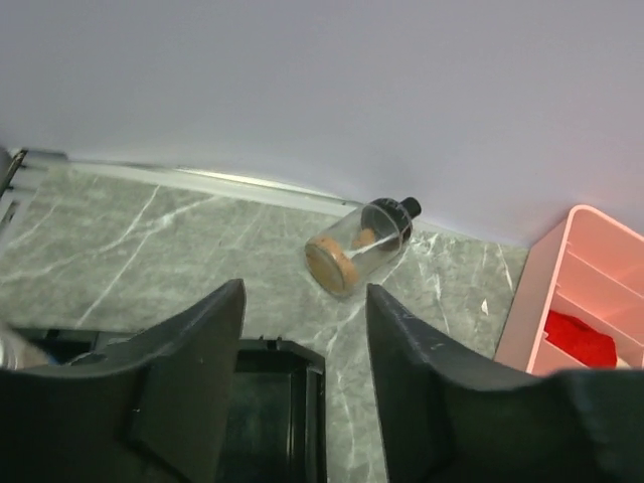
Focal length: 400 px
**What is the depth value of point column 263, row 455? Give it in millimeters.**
333 mm from the camera.

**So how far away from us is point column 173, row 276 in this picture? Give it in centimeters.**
39.4 cm or so.

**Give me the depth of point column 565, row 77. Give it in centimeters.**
Looks like 31.4 cm.

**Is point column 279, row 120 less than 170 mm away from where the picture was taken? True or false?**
false

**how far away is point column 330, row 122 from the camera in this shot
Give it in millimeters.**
I'd estimate 382 mm.

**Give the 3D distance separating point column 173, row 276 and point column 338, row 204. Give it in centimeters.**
About 20.7 cm, straight-line.

